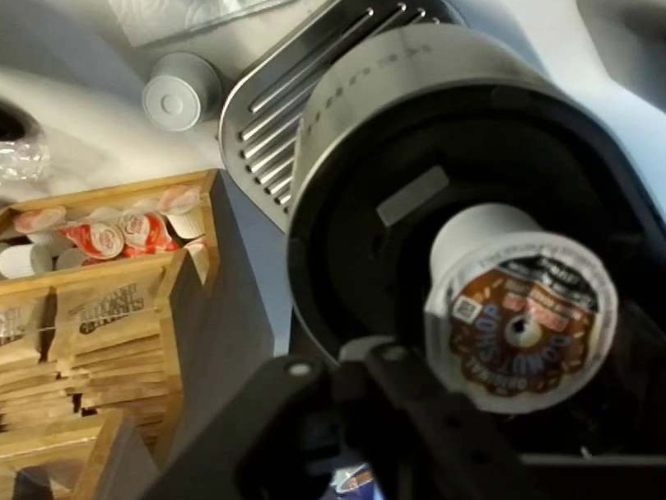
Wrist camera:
Distance from camera: which is greater, the spot at pixel x=118, y=133 or the spot at pixel x=230, y=433? Return JSON.
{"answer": "spot at pixel x=118, y=133"}
Distance from camera: which is greater, the spot at pixel x=159, y=351 or the spot at pixel x=170, y=40? Return JSON.
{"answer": "spot at pixel x=170, y=40"}
Distance from camera: which is greater, the spot at pixel x=489, y=29 or the spot at pixel x=603, y=256? Return JSON.
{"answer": "spot at pixel x=489, y=29"}
